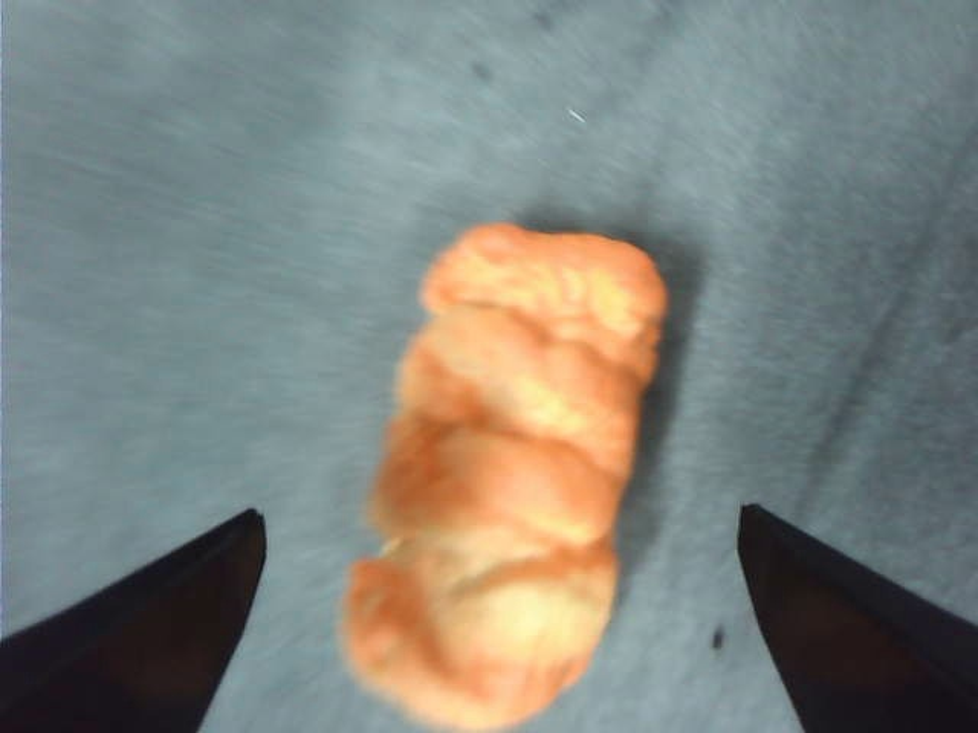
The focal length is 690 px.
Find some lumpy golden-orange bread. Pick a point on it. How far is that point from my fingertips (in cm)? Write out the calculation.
Where the fingertips would meet: pixel (506, 529), depth ~ 12.3 cm
Lumpy golden-orange bread: pixel (480, 610), depth ~ 13.7 cm
Forward = object depth - fingertip depth = 13.7 - 12.3 = 1.4 cm
Right of the fingertips ~ -0.5 cm
Down from the fingertips ~ 1.9 cm
Total distance = sqrt(forward**2 + right**2 + down**2) = sqrt(1.4**2 + (-0.5)**2 + 1.9**2) = 2.4 cm
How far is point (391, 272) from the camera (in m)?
0.195
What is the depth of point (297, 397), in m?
0.193
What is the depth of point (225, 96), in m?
0.212
